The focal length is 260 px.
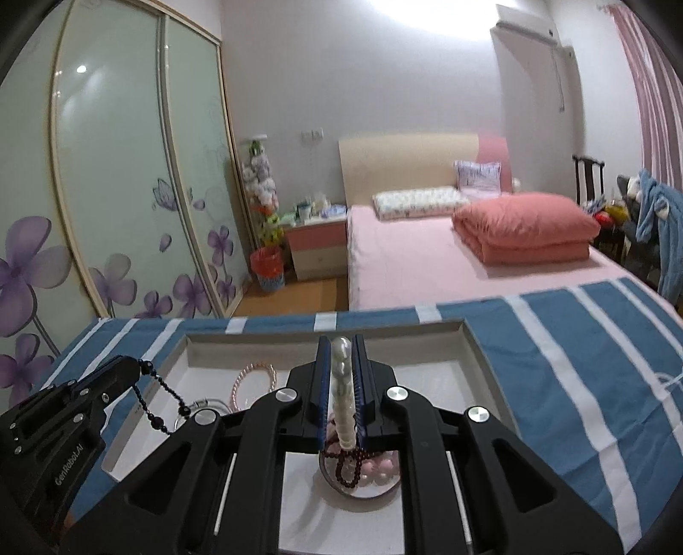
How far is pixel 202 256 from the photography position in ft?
4.726

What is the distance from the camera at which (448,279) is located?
0.973 metres

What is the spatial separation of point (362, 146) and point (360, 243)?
3.133 ft

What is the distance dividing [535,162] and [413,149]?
4.156 feet

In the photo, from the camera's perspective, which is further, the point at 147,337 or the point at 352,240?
the point at 352,240

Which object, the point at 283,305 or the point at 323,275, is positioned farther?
the point at 323,275

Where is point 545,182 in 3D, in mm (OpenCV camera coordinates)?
(1996, -925, 1882)

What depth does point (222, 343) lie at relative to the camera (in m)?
0.280

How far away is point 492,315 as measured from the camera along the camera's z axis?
0.957ft

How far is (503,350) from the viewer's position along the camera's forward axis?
236mm

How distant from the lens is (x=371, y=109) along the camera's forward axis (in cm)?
176.8

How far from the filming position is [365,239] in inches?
56.35

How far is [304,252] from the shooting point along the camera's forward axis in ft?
6.411

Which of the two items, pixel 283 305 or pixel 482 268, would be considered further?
pixel 283 305

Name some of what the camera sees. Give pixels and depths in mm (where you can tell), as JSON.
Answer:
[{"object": "dark bead string", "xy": [160, 387]}, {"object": "white tray", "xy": [427, 331], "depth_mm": 255}, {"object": "white bead strand", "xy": [342, 384]}]

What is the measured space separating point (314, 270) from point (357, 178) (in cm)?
78.8

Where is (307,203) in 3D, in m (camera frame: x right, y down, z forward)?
(-0.276, -0.592, 2.057)

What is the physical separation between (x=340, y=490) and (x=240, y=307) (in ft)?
6.063
